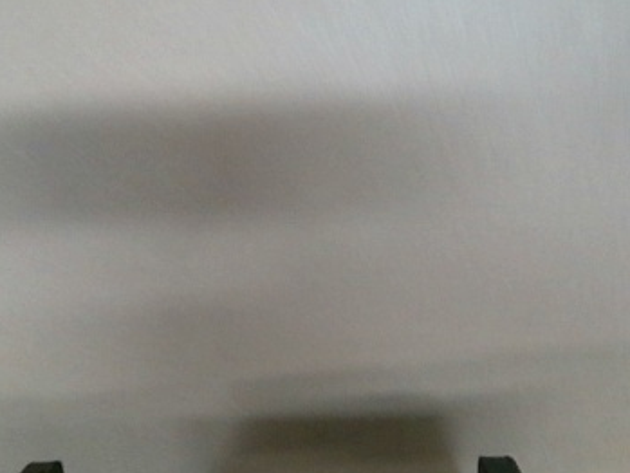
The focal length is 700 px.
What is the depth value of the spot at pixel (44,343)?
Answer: Approx. 17.4 centimeters.
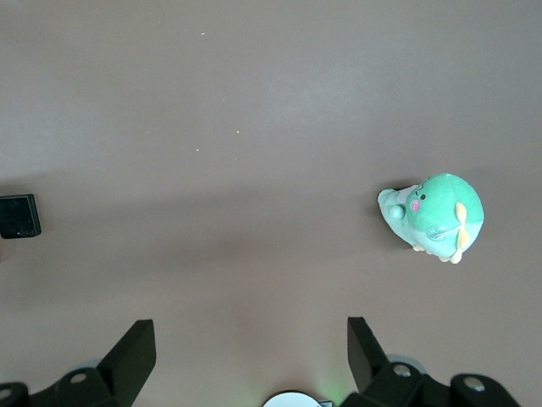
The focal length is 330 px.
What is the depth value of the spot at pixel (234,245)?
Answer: Approx. 64.8 centimeters.
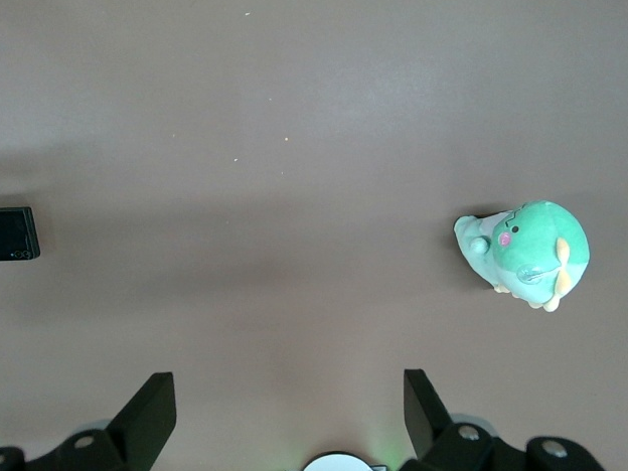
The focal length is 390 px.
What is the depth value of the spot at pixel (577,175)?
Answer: Approx. 58.0 centimeters.
